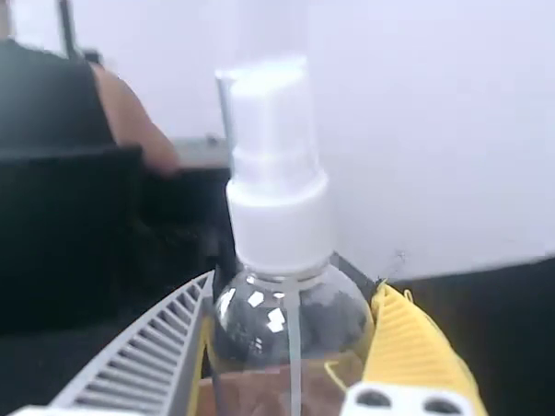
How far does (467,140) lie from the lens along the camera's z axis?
985 mm

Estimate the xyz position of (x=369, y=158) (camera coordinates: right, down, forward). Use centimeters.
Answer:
(26.3, -14.1, 120.6)

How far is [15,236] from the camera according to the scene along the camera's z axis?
62.9cm

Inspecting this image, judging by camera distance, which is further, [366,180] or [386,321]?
[366,180]

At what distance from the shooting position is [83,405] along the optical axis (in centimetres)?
7.8

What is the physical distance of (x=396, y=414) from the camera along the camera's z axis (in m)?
0.072

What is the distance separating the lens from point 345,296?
0.112m

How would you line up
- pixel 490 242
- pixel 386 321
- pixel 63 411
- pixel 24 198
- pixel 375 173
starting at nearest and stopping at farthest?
pixel 63 411 < pixel 386 321 < pixel 24 198 < pixel 490 242 < pixel 375 173

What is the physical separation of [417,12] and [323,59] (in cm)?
31.3

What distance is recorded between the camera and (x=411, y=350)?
0.098m

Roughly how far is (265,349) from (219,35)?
146.1 cm

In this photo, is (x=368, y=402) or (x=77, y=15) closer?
(x=368, y=402)

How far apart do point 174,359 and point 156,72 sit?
1569 millimetres

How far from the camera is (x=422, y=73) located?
104.8cm

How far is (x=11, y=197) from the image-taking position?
24.11 inches

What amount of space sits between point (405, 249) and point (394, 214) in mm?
101

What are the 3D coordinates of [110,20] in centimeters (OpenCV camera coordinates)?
(-59.4, -66.8, 148.9)
